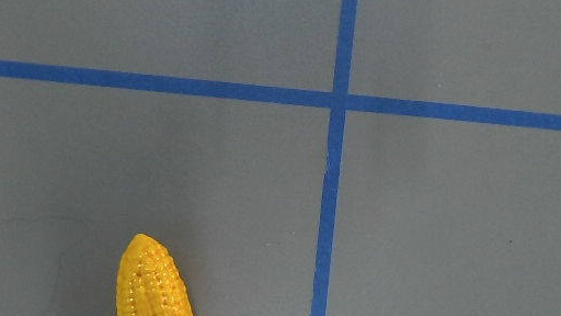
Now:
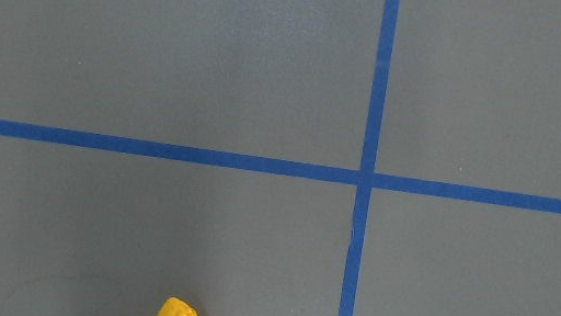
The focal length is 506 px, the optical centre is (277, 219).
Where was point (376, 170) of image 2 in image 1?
[350, 91]
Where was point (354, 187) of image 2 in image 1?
[328, 110]
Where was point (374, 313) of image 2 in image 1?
[354, 243]
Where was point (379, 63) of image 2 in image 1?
out of view
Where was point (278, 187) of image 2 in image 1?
[247, 114]
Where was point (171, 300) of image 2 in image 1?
[138, 236]
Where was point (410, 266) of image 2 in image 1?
[390, 191]
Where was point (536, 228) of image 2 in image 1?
[522, 146]
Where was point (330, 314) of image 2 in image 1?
[308, 246]
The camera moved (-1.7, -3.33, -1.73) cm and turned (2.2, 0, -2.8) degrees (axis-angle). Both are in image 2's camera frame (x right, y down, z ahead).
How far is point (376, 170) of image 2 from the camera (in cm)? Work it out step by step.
In image 1: (350, 91)
Lens distortion: small
Corrected for the turn = (350, 91) rotated by (-2.2, 0, 2.8) degrees = (355, 115)
Shift in y = 115 - 170 = -55 px
Pixels from centre = 115 - 219 = -104 px
Depth = (focal length * move down - pixels from centre * move ahead) / shift = (506 * (-3.33) - (-104) * (-1.73)) / (-55) = (-1684.98 - 179.92) / (-55) = -1864.9 / (-55) = 33.9 cm
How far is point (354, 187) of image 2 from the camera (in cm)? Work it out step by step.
In image 1: (328, 110)
Lens distortion: small
Corrected for the turn = (328, 110) rotated by (-2.2, 0, 2.8) degrees = (332, 133)
Shift in y = 133 - 187 = -54 px
Pixels from centre = 133 - 219 = -86 px
Depth = (focal length * move down - pixels from centre * move ahead) / shift = (506 * (-3.33) - (-86) * (-1.73)) / (-54) = (-1684.98 - 148.78) / (-54) = -1833.76 / (-54) = 34.0 cm
